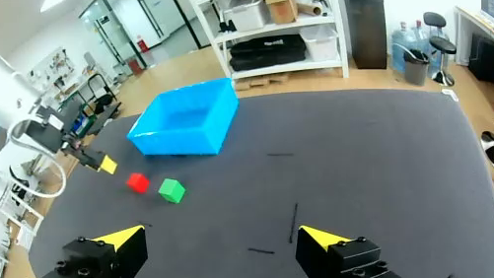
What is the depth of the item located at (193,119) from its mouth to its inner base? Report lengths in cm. Around 7.2 centimetres.
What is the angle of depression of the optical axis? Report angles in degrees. Around 41 degrees.
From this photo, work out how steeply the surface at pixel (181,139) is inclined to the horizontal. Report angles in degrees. Around 89 degrees.
